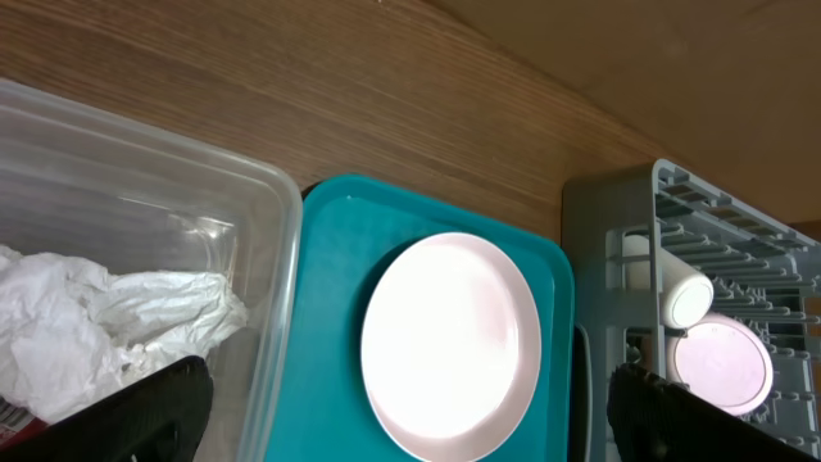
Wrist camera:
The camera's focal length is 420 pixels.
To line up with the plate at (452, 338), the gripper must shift right.
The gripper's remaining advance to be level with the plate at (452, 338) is 21.8 centimeters.
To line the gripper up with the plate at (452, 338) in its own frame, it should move 3.6 centimeters to the right and 17.2 centimeters down.
